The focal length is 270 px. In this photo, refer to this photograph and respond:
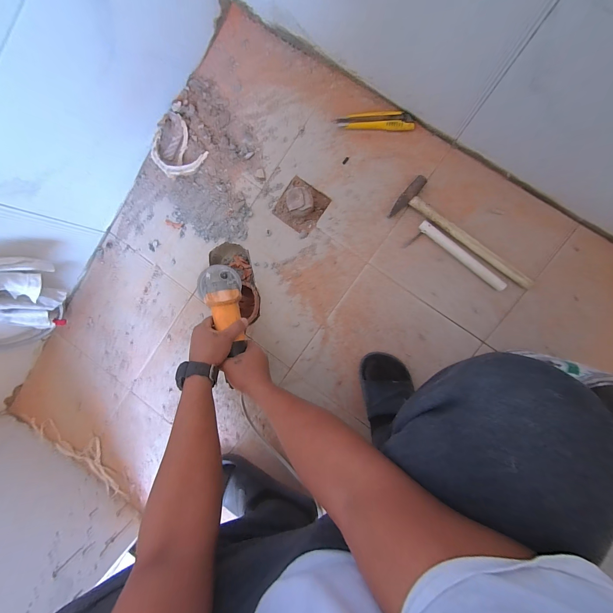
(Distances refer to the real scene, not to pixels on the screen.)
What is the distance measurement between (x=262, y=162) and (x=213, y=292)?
13.15 inches

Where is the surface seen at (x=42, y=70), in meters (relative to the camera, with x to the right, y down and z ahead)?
(-0.417, -0.372, 0.422)

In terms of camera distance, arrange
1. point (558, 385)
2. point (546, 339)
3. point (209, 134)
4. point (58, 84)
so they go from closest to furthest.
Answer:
point (558, 385) → point (58, 84) → point (546, 339) → point (209, 134)

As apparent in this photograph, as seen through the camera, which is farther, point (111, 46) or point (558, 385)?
point (111, 46)

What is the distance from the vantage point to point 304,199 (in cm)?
56.9

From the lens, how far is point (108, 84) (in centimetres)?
50.3

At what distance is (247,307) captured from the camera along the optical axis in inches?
27.70

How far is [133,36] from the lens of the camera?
0.496 meters

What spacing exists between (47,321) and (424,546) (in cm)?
77.8

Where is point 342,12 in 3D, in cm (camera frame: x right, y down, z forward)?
(6.9, -56.6, 51.4)

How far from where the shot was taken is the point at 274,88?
62.3 cm

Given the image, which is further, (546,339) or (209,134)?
(209,134)

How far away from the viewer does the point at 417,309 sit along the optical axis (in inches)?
23.19

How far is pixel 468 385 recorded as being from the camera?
0.218m

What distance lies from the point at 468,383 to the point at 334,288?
41.1cm

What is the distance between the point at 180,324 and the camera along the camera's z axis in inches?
26.11

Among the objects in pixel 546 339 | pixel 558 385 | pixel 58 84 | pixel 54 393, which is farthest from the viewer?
pixel 54 393

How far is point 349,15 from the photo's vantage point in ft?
1.679

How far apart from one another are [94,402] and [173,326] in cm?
31.3

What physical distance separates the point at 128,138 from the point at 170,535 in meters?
0.734

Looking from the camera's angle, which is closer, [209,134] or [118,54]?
[118,54]

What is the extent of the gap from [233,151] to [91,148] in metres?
0.281

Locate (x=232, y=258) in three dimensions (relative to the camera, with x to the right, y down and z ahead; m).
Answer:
(-0.188, -0.121, 0.683)
